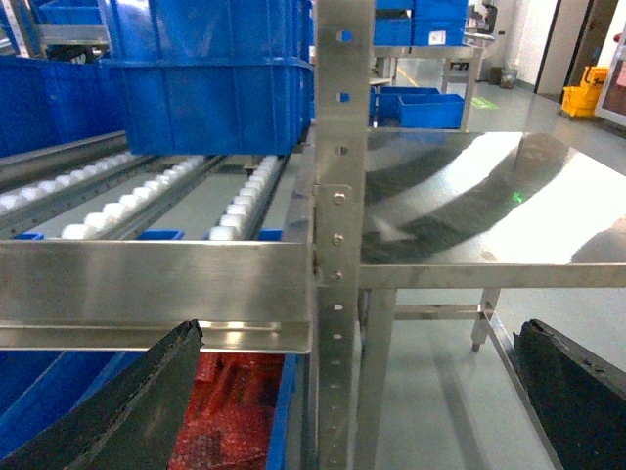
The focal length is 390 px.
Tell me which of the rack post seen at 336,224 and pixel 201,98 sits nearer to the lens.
rack post seen at 336,224
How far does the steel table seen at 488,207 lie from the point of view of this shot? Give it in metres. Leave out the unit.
0.641
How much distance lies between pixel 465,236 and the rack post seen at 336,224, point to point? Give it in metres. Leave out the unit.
0.236
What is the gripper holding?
The gripper isn't holding anything.
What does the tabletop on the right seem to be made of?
Shiny metal, likely stainless steel
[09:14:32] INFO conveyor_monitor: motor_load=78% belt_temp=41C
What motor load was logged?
The logged motor load was 78%.
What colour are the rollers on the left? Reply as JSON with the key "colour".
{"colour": "white"}
